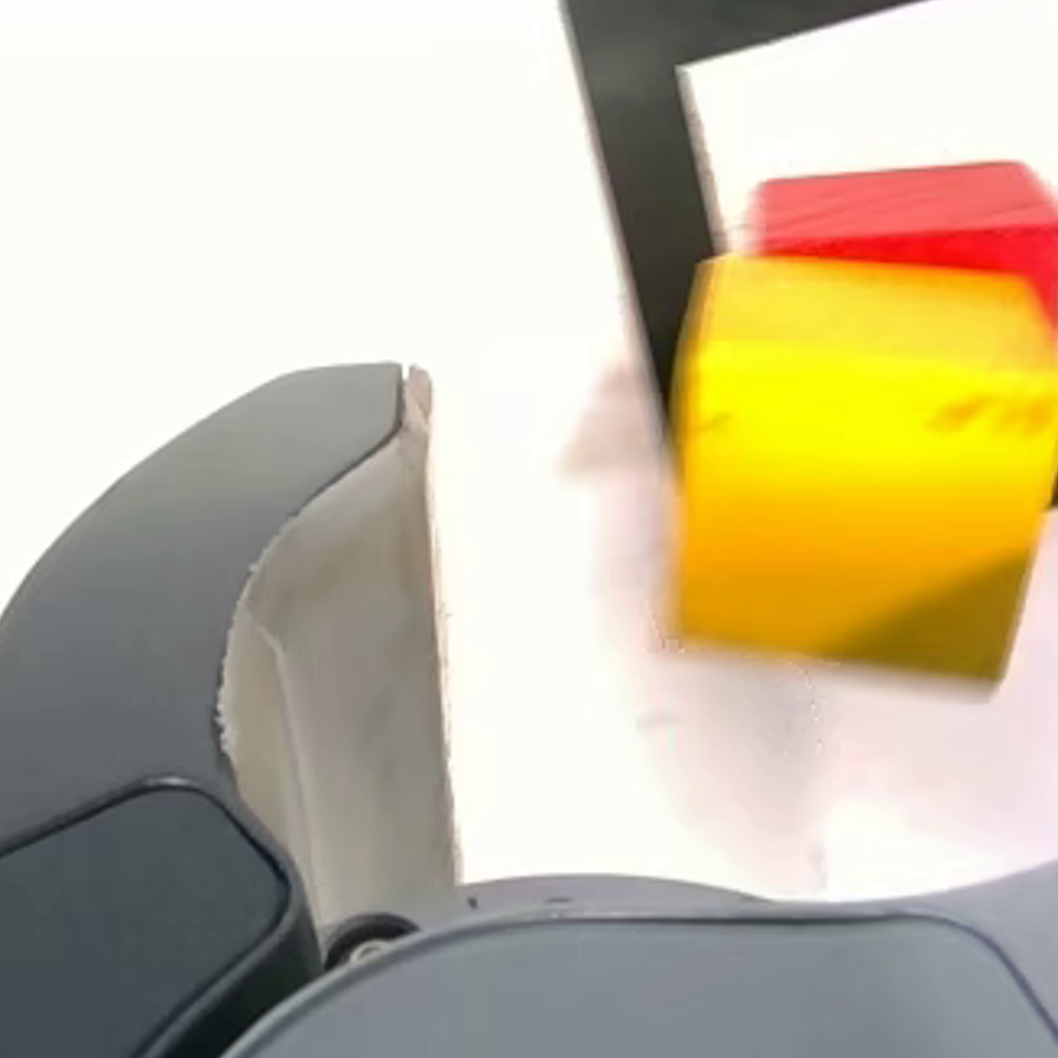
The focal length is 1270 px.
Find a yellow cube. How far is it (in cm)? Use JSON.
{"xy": [871, 459], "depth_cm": 14.1}
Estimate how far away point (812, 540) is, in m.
0.147
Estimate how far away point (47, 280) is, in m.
0.250
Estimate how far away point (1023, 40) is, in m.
0.190
